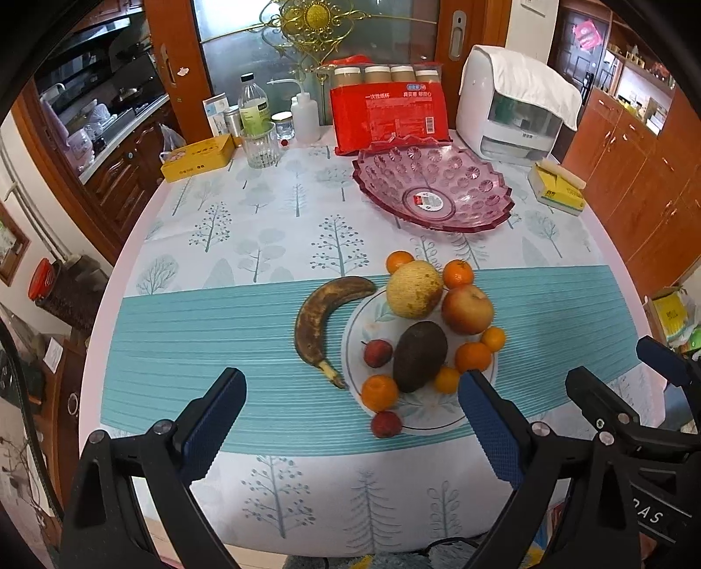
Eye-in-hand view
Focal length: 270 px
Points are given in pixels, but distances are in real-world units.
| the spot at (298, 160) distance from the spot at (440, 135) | 34 centimeters |
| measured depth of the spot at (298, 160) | 54 centimeters |
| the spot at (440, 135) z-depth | 54 centimeters |
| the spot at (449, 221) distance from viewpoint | 43 centimeters |
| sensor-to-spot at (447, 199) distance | 46 centimeters |
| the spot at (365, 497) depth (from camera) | 23 centimeters |
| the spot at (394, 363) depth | 29 centimeters |
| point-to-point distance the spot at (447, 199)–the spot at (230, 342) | 44 centimeters |
